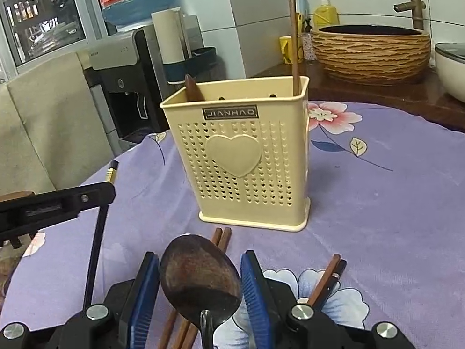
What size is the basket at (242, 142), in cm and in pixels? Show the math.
True span ≈ 16.6 cm
Edge pixels: (234, 80), (235, 225)
Apparent span = √((235 − 234)² + (225 − 80)²) = 145 px
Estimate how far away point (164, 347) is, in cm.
22.1
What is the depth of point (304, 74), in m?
0.822
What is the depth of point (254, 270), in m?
0.103
